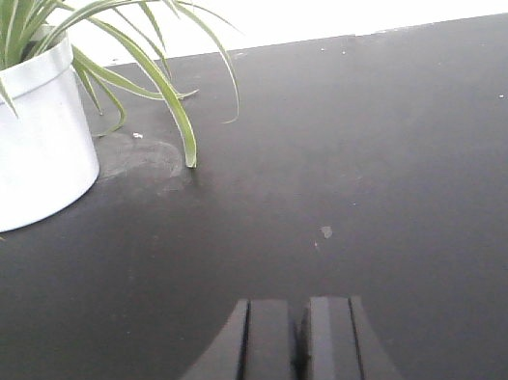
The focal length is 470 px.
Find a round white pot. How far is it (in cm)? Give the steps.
Location: (48, 156)
Edges: (49, 50), (49, 215)
Size in the image = 215 - 50 = 165 px
True size: about 14.0 cm
Depth = focal length * true size / size in the image = 470 * 14.0 / 165 = 39.9 cm
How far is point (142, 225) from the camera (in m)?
0.391
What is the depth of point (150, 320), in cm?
30.5
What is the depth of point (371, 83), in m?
0.570
